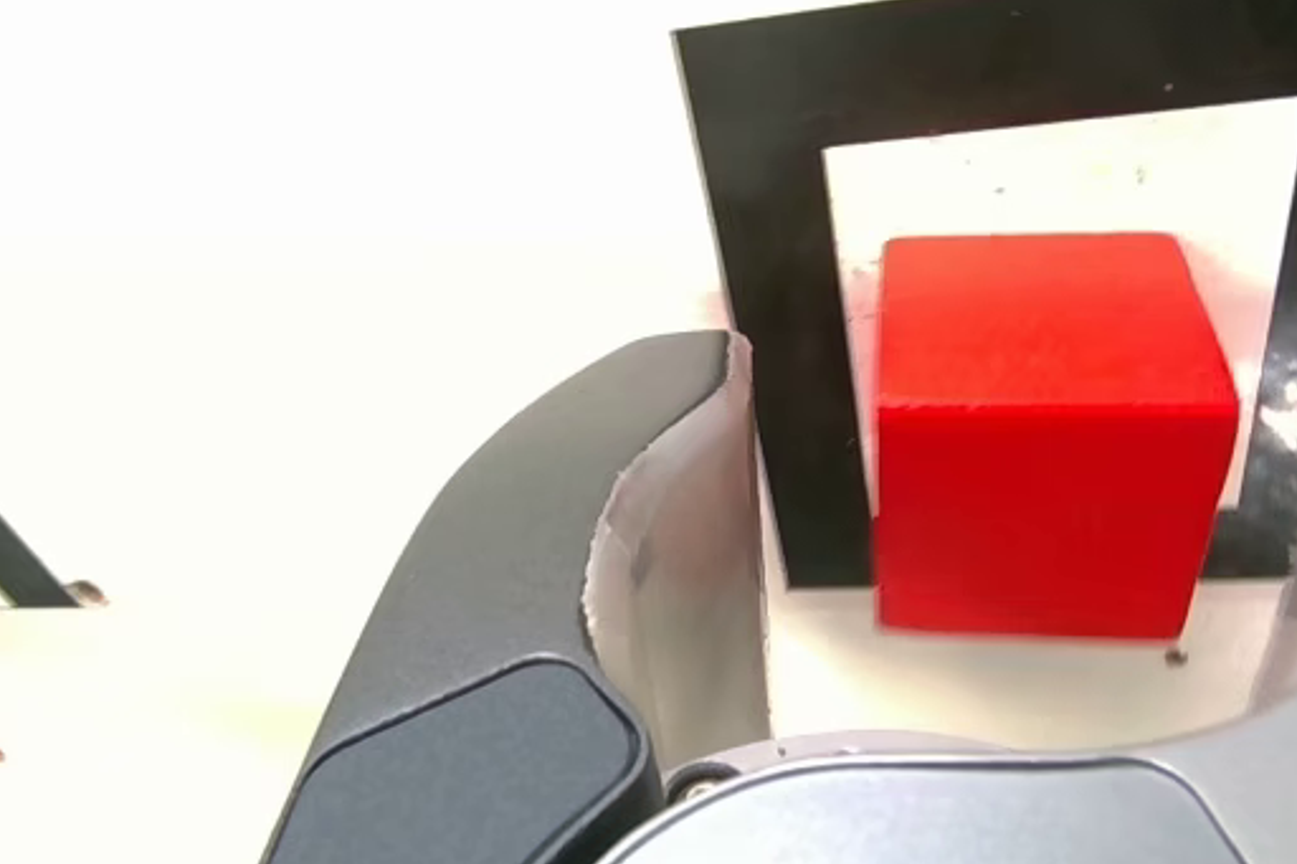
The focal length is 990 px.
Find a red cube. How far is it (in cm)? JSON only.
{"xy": [1055, 381], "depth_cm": 11.3}
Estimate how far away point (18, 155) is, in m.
0.155
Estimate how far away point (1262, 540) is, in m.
0.169
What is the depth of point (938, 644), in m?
0.198
